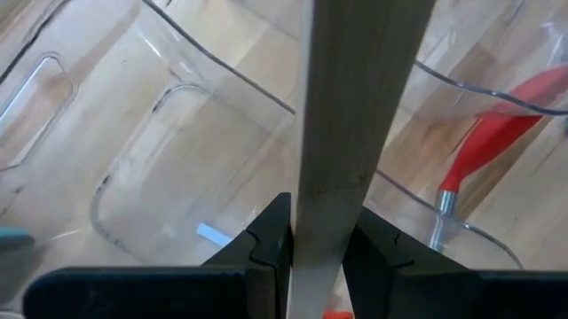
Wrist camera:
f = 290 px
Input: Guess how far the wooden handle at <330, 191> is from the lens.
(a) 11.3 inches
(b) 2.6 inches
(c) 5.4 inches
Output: b
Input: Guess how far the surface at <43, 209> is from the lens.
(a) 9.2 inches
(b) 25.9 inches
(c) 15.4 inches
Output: a
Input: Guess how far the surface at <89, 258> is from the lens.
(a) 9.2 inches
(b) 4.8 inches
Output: a
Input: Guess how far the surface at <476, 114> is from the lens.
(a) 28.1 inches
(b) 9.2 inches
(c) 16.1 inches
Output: b
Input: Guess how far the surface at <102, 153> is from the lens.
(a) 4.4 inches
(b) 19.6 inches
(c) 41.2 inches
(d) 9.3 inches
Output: d
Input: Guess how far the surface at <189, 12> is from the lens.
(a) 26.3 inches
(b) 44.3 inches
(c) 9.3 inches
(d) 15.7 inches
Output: c
